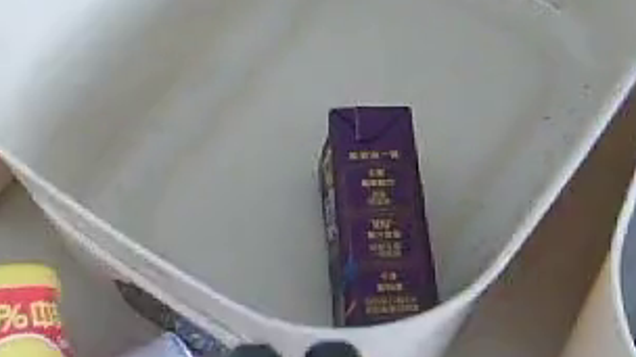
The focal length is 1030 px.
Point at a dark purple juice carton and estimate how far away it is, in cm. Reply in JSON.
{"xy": [383, 278], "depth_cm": 35.8}
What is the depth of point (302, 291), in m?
0.404
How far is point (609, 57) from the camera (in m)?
0.435
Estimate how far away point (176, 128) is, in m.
0.438
